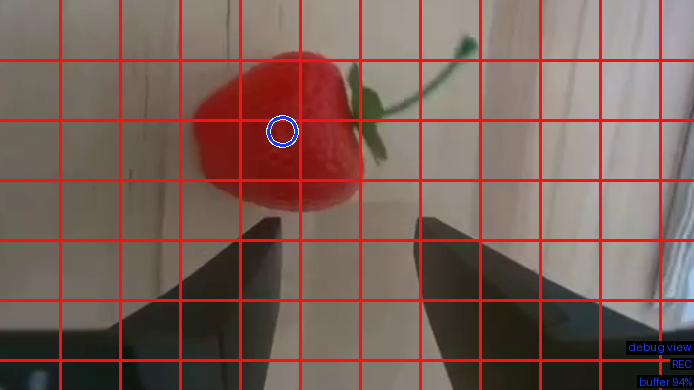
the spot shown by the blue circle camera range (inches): 4
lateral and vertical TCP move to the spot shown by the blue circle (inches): left 1, up 1
